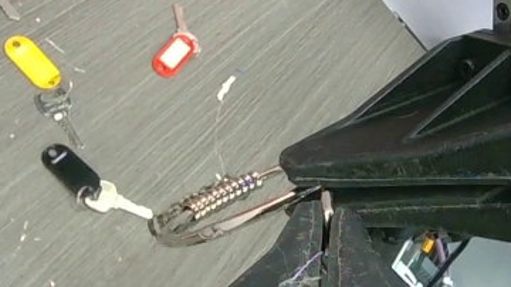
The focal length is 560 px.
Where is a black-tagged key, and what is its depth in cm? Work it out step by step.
Pixel: (71, 172)
Edge pixels: (46, 148), (96, 193)
Size in pixels = √((96 - 46)² + (193 - 148)²) = 67 px
Actual size ≈ 5.0 cm
Distance = focal length · actual size / size in pixels = 560 · 5.0 / 67 = 41.8 cm
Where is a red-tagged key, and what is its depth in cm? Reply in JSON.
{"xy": [182, 46], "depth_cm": 51.1}
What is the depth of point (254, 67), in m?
0.56
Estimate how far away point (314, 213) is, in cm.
13.6
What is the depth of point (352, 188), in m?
0.16
